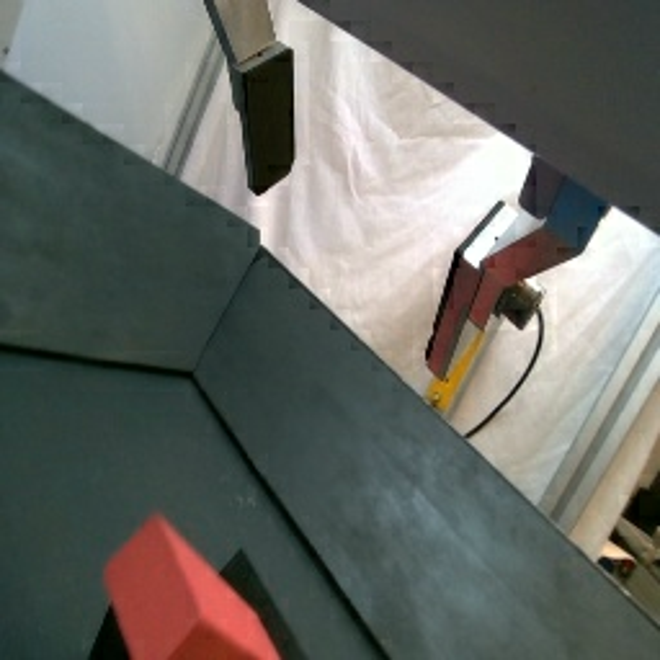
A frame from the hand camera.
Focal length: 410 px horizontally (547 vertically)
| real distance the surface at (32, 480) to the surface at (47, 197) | 23 cm |
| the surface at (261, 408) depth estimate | 51 cm |
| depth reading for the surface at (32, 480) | 29 cm |
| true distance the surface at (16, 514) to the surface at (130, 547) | 17 cm |
